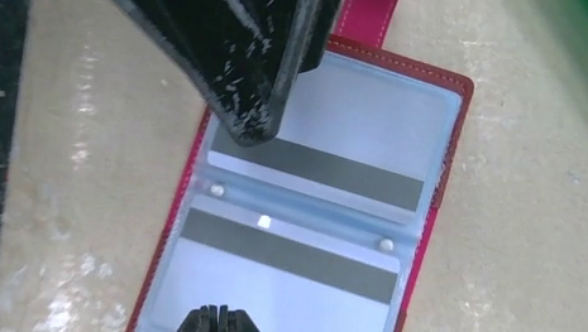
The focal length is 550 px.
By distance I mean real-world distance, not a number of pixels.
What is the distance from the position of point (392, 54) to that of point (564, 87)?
0.245 ft

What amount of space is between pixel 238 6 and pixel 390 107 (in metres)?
0.116

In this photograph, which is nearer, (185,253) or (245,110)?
(245,110)

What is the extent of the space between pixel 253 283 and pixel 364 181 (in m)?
0.060

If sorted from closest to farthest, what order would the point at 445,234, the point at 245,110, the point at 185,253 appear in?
the point at 245,110 < the point at 185,253 < the point at 445,234

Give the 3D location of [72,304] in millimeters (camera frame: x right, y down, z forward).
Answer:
(-92, 58, 216)

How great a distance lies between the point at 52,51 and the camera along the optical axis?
23.7 cm

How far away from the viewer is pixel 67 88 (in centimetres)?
23.4

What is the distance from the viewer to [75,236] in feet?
0.726

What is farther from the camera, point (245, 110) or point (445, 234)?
point (445, 234)

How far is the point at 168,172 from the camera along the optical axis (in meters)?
0.230

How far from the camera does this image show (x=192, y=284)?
0.687 ft

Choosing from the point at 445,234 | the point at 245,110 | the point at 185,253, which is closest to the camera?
the point at 245,110

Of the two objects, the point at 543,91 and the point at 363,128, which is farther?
the point at 543,91

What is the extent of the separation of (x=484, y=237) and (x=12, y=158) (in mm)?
202

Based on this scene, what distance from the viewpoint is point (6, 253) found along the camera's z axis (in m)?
0.217

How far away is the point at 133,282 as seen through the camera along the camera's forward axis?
0.220 metres

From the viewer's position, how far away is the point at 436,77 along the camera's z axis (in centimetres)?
24.0

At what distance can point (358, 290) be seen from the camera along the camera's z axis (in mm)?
214

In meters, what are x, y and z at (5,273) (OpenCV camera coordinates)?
(-0.121, 0.045, 0.216)

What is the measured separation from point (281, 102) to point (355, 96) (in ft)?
0.293

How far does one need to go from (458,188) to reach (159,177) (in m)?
0.125

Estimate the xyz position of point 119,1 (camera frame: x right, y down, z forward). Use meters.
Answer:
(-0.040, -0.038, 0.125)
